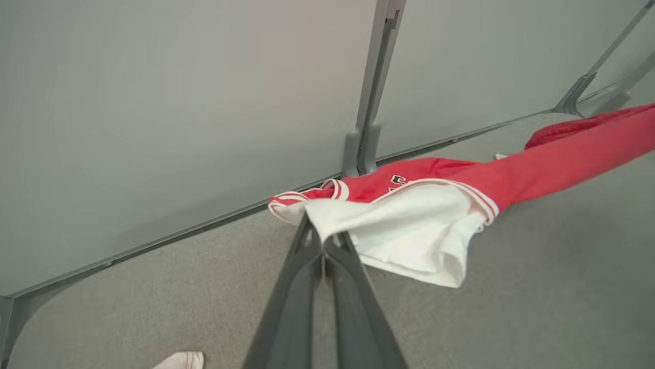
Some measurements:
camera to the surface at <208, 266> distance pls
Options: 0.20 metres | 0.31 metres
0.31 metres
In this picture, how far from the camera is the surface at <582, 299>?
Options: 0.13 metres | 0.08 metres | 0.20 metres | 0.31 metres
0.31 metres
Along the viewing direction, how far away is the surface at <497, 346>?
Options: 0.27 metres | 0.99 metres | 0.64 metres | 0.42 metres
0.27 metres
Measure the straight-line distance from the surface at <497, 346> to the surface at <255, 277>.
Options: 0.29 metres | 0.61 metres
0.29 metres
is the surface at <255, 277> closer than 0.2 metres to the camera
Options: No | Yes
No
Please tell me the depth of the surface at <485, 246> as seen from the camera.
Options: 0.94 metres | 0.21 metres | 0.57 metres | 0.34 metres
0.34 metres
